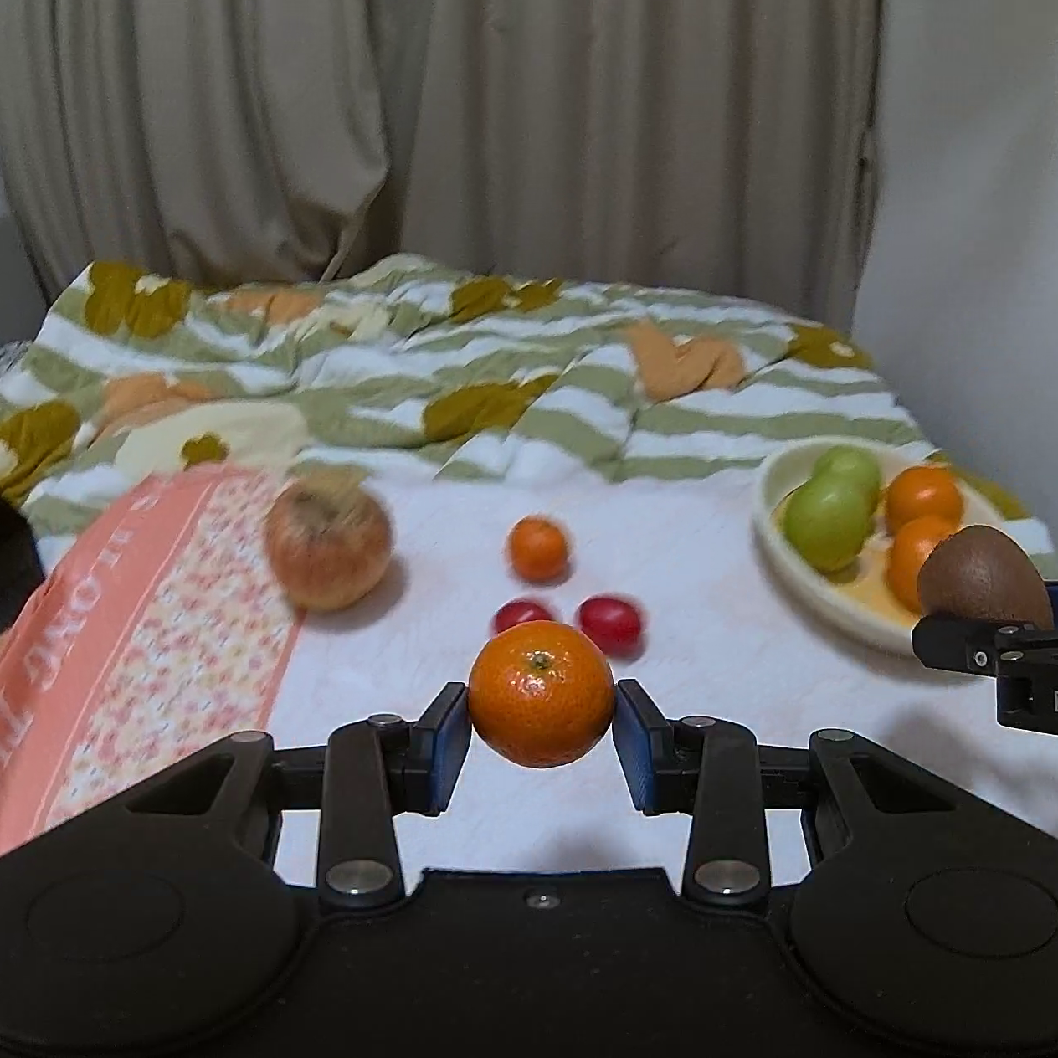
A tray lid slides in from the camera's right side. Which is hidden first: the smaller mandarin @ x=537, y=547 or the kiwi? the kiwi
Which direction, right or left from the camera's perspective, does the apple travel if someone pushes it directly toward the kiwi? right
If the photo is flipped horizontally, on which side of the smaller mandarin @ x=537, y=547 would the apple appear: left or right? right
If a second camera were placed far out along the first camera's view direction, facing back at it, which object would it see as more distant, the apple or the kiwi? the kiwi
Suppose a radar at the camera lens pinged once. Would the echo off the smaller mandarin @ x=537, y=547 arrive before the echo off the kiwi? no
